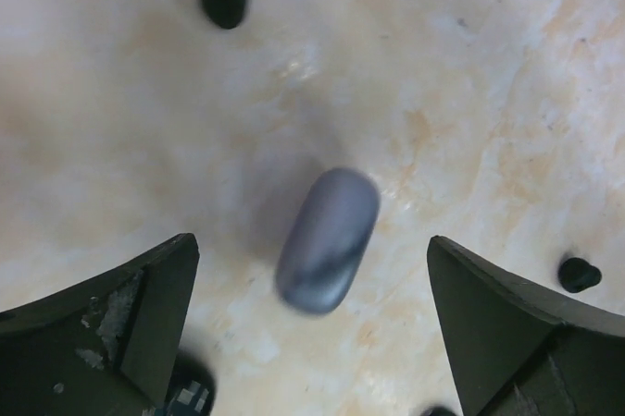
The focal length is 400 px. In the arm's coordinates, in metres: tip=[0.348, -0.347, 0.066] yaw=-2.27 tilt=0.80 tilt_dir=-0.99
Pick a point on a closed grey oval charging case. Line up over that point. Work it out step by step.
Closed grey oval charging case: at (327, 239)
Spot straight below the gripper: (302, 241)
Offset right in the image ~ 0.009 m
Offset up in the image ~ 0.001 m
Image right, in the arm's axes = (cos(yaw), sin(yaw)) = (cos(-2.27), sin(-2.27)) = (-0.644, -0.765)
Image up, in the arm's axes = (-sin(yaw), cos(yaw)) = (0.765, -0.644)
Move = offset right * image right + offset up * image up = 0.009 * (-0.644, -0.765) + 0.001 * (0.765, -0.644) = (-0.005, -0.008) m
Target = tip + move = (0.348, -0.347) + (-0.005, -0.008) = (0.343, -0.355) m
Distance to move = sqrt((-0.005)**2 + (-0.008)**2) = 0.009 m
Lined up before moving (within 0.02 m)? 0.009 < 0.02, so yes
